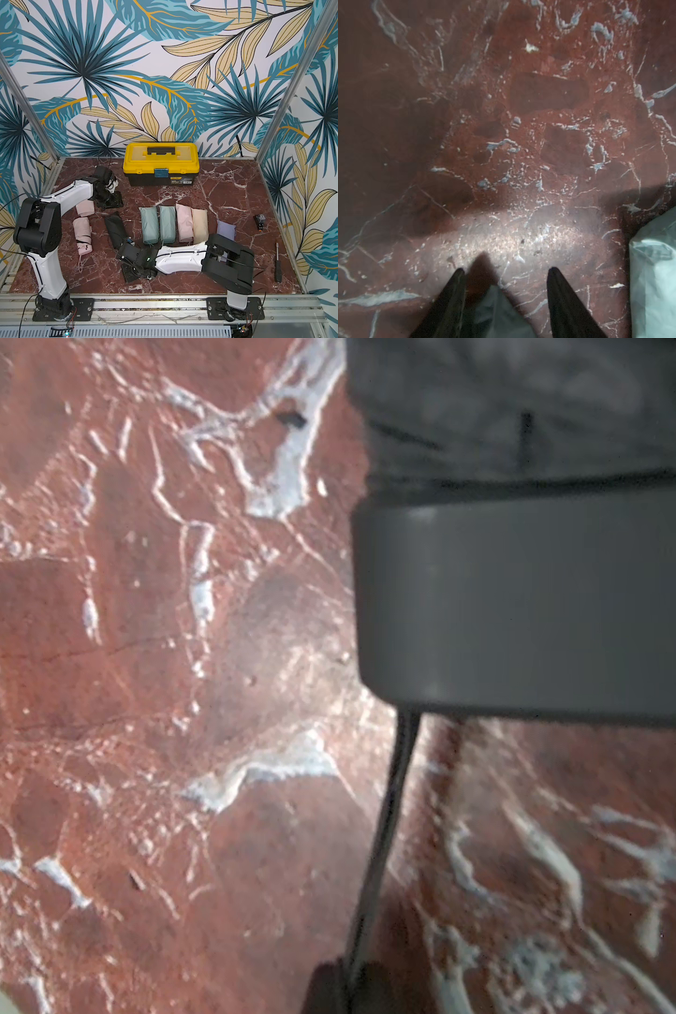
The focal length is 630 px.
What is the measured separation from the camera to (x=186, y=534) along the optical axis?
0.111 metres

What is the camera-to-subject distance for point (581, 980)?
0.096m

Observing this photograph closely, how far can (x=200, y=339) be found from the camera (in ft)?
0.343

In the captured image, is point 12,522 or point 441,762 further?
point 12,522

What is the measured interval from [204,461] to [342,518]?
2.8 cm

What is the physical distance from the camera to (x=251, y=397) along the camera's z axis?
0.103m

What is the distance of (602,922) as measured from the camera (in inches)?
3.67

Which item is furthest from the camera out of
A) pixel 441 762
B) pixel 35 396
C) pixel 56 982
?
pixel 56 982

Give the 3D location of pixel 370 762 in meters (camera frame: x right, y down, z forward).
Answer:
(0.006, 0.013, 0.104)

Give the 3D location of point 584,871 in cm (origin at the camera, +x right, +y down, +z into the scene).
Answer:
(3.6, 2.6, 9.3)

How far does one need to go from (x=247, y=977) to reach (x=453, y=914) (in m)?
0.043

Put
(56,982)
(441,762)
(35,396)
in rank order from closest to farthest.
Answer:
1. (441,762)
2. (35,396)
3. (56,982)

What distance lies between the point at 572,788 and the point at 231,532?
0.219 ft

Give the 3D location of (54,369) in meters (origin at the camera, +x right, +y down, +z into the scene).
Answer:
(-0.054, -0.055, 0.118)

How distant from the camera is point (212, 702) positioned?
0.115 meters

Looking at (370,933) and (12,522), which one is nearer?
(370,933)

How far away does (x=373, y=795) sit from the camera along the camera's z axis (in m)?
0.105

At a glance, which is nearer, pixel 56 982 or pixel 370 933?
pixel 370 933

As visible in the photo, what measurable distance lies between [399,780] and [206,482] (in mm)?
57

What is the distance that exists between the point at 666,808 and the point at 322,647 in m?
0.055

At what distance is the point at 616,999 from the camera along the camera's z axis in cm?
9.4

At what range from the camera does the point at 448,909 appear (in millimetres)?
102

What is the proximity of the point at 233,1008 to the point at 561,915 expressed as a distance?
0.065 m
